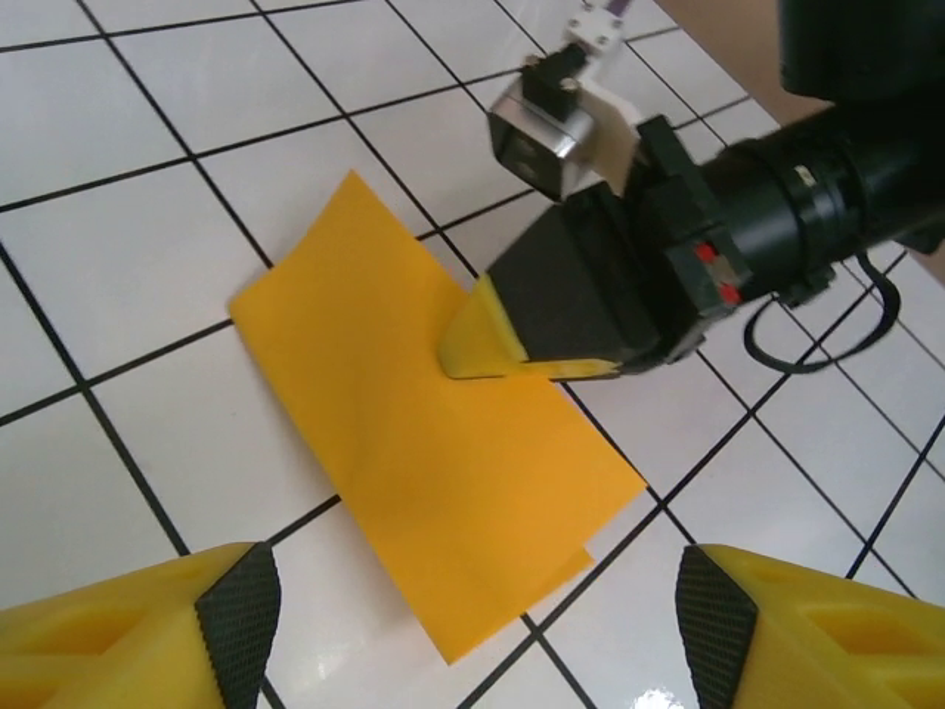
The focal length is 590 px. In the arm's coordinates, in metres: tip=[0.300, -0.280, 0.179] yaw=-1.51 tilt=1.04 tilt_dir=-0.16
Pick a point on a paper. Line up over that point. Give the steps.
Paper: pixel (477, 486)
Where the gripper would land: (332, 651)
Gap right in the picture ≈ 0.038 m
Gap up in the picture ≈ 0.052 m
Picture right, in the arm's axes = (cos(yaw), sin(yaw)) = (cos(-1.51), sin(-1.51)) = (0.061, -0.998)
Picture up, in the arm's axes = (-sin(yaw), cos(yaw)) = (0.998, 0.061)
Move = gap right × picture right + gap up × picture up = 0.038 × (0.061, -0.998) + 0.052 × (0.998, 0.061) = (0.054, -0.035) m
New position = tip + move = (0.300, -0.280) + (0.054, -0.035) = (0.354, -0.315) m
Length of the move = √(0.054² + (-0.035)²) = 0.064 m
Lined up before the move (within 0.02 m)? 0.064 ≥ 0.02, so no
